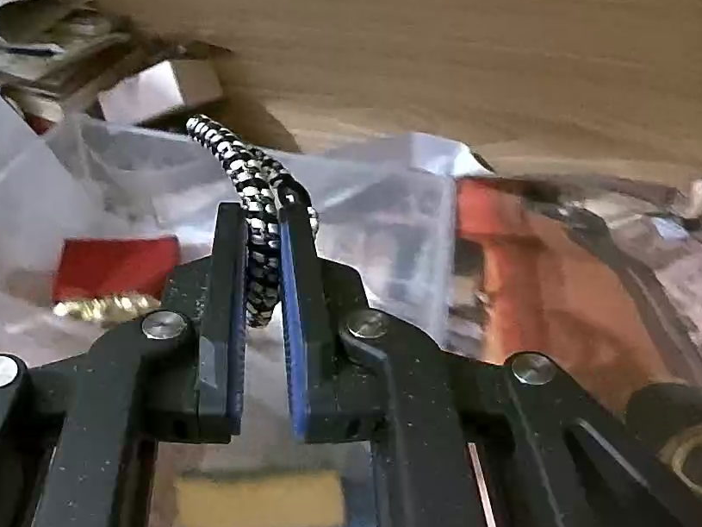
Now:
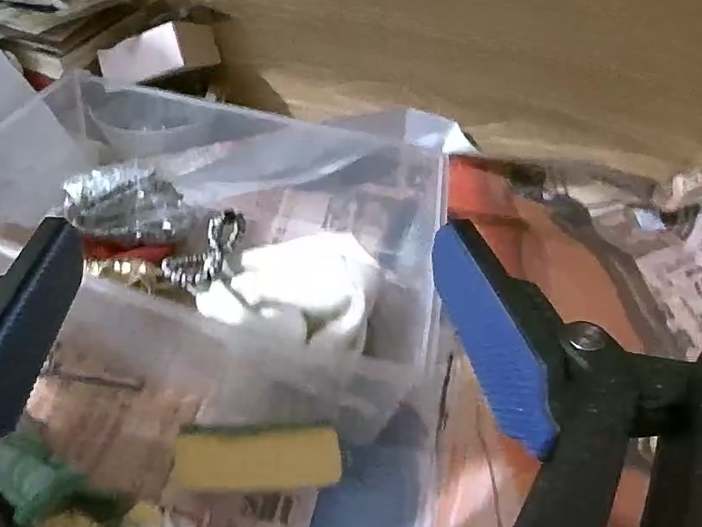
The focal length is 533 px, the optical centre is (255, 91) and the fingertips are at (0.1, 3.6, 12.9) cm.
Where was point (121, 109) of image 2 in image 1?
[122, 149]
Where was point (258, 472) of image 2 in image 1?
[260, 516]
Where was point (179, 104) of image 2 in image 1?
[178, 143]
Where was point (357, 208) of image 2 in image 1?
[366, 238]
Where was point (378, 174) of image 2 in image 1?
[387, 201]
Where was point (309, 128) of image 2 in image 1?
[312, 158]
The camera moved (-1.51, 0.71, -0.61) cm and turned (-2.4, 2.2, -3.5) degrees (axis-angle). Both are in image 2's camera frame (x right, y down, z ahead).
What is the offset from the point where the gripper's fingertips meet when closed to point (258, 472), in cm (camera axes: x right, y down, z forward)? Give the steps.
Same point in image 1: (260, 516)
Lens distortion: too large to triangulate
Estimated depth ≈ 16.2 cm
Right of the camera ≈ 0.1 cm
Down from the camera ≈ 14.2 cm
From the fingertips = (right, down, depth) - fingertips = (0.1, 14.2, 16.2) - (0.1, 3.6, 12.9) = (0.0, 10.6, 3.3) cm
Would closing now pinch that exact spot? no
